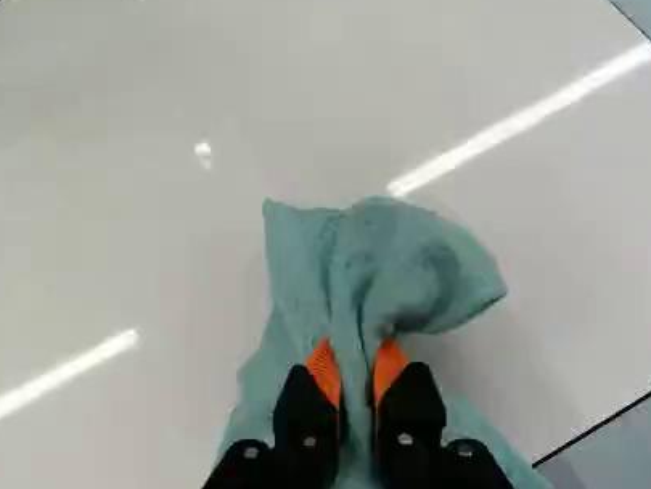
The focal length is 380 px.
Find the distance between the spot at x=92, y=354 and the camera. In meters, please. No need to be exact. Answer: 0.28 meters
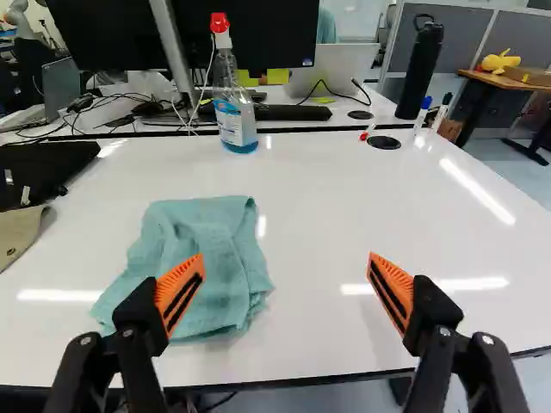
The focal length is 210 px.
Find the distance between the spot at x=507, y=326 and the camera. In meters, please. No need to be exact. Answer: 0.22 meters
